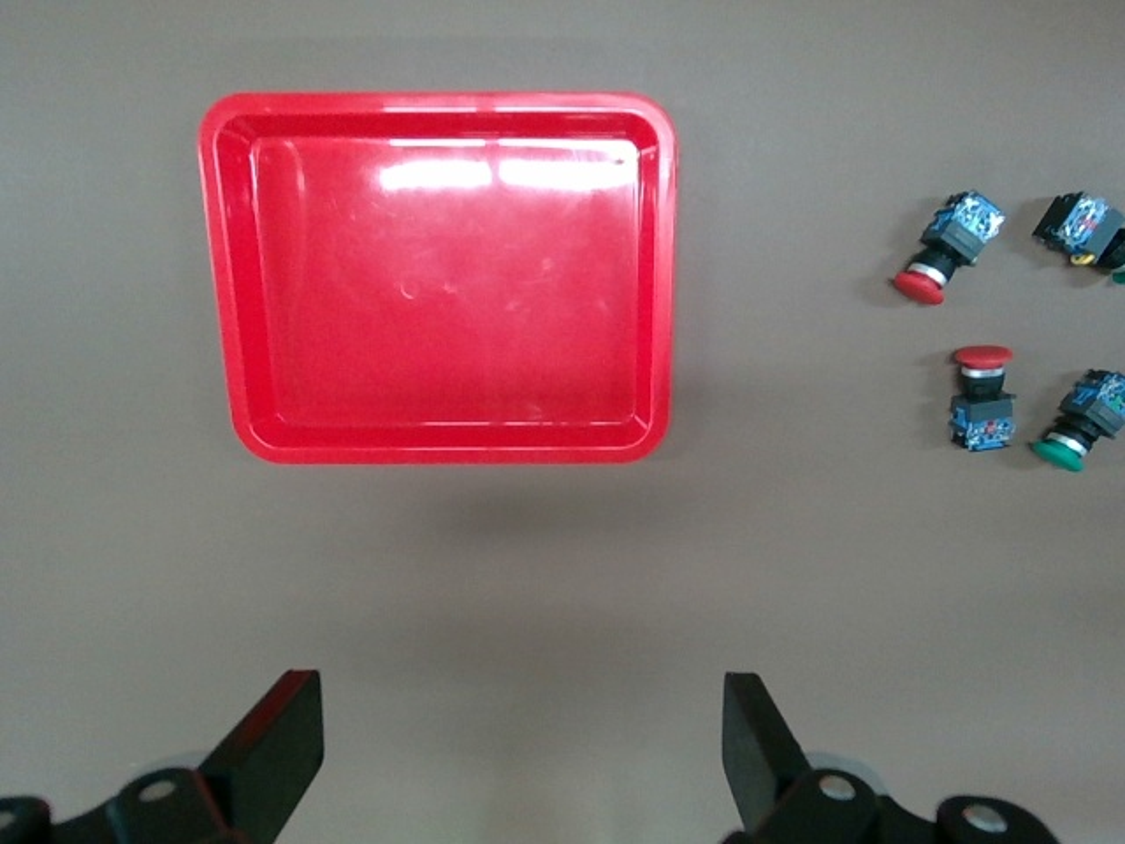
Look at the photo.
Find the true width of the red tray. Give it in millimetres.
332 millimeters

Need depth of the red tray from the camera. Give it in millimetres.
516 millimeters

